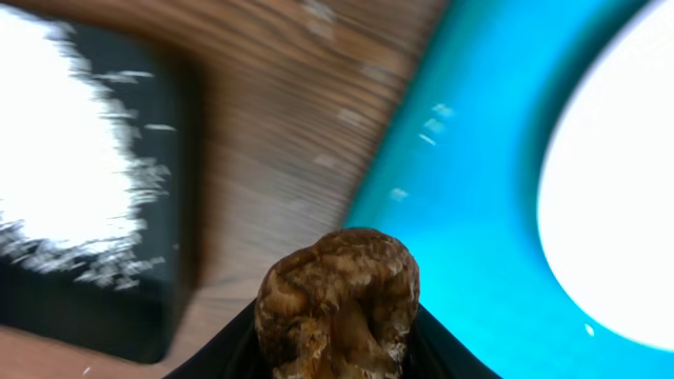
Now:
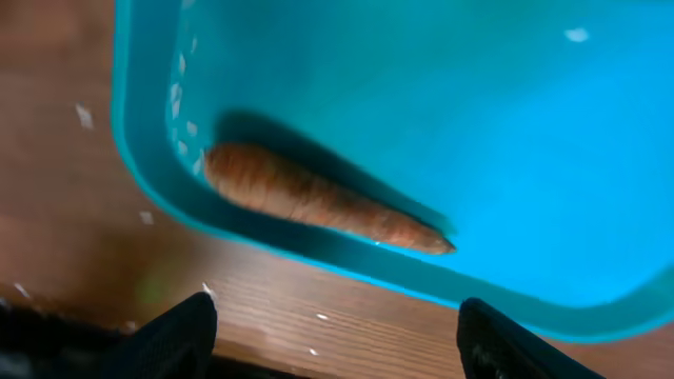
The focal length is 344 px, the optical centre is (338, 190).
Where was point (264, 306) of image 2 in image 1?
out of view
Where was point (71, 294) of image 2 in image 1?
out of view
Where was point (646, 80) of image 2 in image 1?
[639, 351]
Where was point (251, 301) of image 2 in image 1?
out of view
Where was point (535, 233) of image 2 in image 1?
out of view
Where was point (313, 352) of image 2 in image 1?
out of view
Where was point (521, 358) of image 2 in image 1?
on the gripper
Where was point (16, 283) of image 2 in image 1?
out of view
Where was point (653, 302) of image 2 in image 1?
out of view
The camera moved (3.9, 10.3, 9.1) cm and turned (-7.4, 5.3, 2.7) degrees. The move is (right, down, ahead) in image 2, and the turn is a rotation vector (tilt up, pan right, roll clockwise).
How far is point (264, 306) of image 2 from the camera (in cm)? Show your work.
Match in image 1: out of view, so can't triangulate
Estimated depth ≈ 21.9 cm
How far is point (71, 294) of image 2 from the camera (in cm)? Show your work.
Match in image 1: out of view, so can't triangulate
Estimated depth ≈ 21.7 cm
